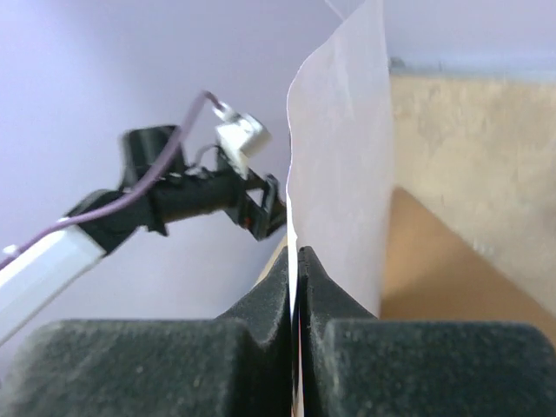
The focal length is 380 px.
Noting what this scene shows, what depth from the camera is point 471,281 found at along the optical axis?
1.388 ft

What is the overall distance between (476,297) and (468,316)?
0.077ft

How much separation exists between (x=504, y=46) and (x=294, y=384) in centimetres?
58.5

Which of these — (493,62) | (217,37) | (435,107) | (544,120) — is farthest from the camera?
(217,37)

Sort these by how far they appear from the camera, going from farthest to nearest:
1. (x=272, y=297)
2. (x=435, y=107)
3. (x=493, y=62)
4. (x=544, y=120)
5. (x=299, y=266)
(x=435, y=107), (x=493, y=62), (x=544, y=120), (x=299, y=266), (x=272, y=297)

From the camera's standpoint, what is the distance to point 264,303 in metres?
0.087

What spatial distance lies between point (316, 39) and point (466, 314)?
541mm

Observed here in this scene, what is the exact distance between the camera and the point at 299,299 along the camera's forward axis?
9.2cm

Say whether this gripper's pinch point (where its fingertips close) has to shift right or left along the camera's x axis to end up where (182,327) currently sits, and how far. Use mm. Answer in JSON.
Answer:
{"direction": "left", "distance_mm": 17}

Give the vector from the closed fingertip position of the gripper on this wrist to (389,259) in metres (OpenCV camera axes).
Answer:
(0.151, 0.055, 0.377)

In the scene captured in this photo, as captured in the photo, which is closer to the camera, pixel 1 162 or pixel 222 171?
pixel 222 171

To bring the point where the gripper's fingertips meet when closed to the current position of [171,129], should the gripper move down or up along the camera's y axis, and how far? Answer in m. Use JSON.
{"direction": "up", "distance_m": 0.112}

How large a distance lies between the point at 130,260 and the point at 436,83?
0.607 metres

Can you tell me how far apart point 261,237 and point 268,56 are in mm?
341

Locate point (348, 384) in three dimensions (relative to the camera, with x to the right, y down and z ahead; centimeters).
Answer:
(0.6, 1.5, 3.1)

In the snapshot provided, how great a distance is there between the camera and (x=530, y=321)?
1.177 feet

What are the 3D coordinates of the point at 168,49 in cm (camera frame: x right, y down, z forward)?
(-17.3, -25.1, 60.9)

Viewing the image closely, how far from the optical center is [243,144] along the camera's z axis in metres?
0.463

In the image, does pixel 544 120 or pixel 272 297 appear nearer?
pixel 272 297

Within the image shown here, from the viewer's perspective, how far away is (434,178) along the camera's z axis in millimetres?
527

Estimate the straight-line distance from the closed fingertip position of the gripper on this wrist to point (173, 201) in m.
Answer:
0.339

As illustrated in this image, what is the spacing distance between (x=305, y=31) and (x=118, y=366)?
2.423 ft

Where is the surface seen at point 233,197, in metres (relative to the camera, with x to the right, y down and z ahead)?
(-0.059, -0.014, 0.508)

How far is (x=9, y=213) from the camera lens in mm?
593

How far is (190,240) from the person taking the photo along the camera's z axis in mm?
719

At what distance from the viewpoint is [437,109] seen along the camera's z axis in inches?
22.88

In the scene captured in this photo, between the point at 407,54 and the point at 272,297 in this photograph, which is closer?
the point at 272,297
